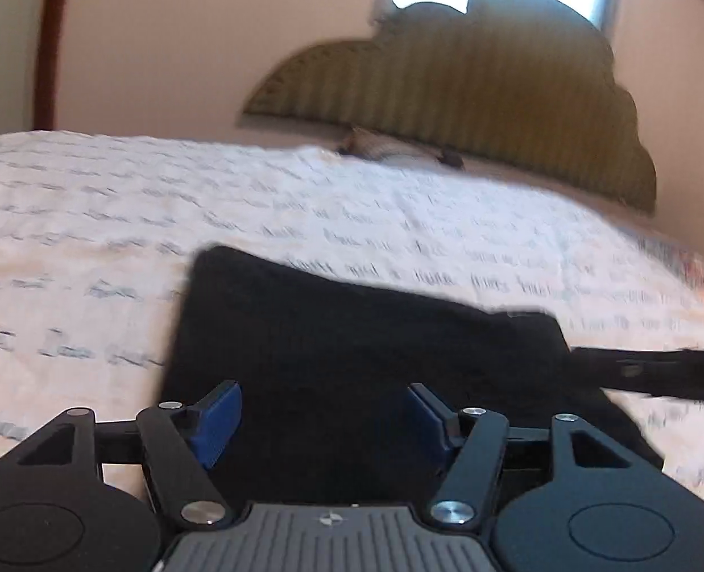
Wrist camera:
Please tell me the depth of the olive ribbed scalloped headboard near (477,96) as seen from the camera. In m, please.
About 1.434 meters.
Distance of the olive ribbed scalloped headboard near (477,96) relative to the folded black fabric pants near (363,364) (m)?
About 1.498 meters.
Report the point-to-point distance between point (662,256) and point (169,369). In m, please.
About 1.229 meters.
